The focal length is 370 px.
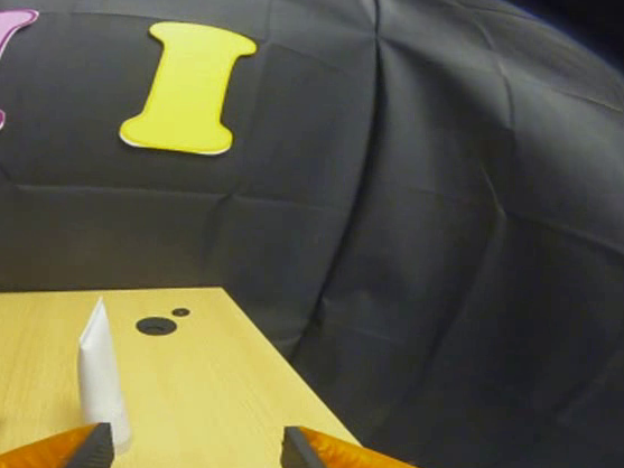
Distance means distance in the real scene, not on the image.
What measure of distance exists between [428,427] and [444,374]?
0.428ft

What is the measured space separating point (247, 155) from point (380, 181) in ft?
0.954

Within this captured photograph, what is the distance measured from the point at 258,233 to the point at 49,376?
0.424 meters

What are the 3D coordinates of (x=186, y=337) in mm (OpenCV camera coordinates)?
(-154, 147, 410)

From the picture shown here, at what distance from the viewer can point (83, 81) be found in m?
0.364

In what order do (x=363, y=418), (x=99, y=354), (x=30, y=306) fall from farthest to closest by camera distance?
(x=363, y=418) > (x=30, y=306) > (x=99, y=354)

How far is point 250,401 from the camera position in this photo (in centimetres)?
31.7

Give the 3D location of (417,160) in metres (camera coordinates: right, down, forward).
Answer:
(0.218, -0.170, 0.691)

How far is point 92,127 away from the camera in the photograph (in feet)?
1.281

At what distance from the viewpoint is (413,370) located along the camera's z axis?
64.7cm

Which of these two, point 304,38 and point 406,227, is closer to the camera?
point 304,38

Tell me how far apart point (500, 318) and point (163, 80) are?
27.26 inches

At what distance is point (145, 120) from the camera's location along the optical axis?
1.427 ft

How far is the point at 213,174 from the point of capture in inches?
20.78

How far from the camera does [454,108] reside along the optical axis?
66.6 cm

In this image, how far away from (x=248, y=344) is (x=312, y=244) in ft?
1.014

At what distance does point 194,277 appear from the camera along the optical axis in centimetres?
56.7

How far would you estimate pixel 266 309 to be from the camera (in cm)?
68.7

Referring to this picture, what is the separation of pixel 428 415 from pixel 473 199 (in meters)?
0.472

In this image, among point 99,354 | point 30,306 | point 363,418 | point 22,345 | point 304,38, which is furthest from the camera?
point 363,418

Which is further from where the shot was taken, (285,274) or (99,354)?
(285,274)

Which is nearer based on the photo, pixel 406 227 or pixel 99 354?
pixel 99 354

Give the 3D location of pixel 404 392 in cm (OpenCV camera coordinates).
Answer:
(20.9, 33.9, 64.6)
